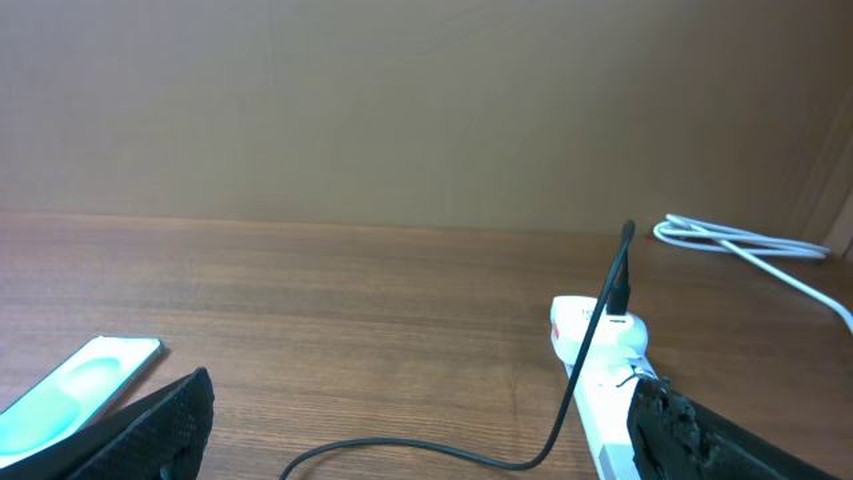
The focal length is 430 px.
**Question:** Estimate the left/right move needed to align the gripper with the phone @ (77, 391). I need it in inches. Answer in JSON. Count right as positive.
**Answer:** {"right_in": -10.8}

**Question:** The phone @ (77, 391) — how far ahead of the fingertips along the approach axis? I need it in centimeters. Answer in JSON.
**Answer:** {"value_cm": 18.5}

